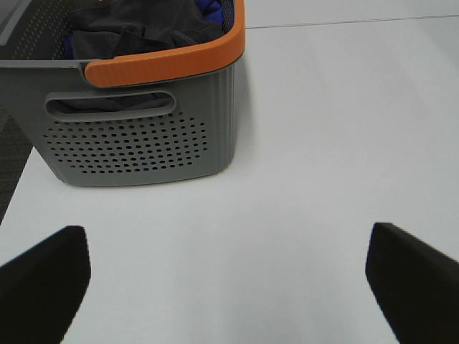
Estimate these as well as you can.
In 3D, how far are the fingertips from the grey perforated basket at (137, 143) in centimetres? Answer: About 28.0 centimeters.
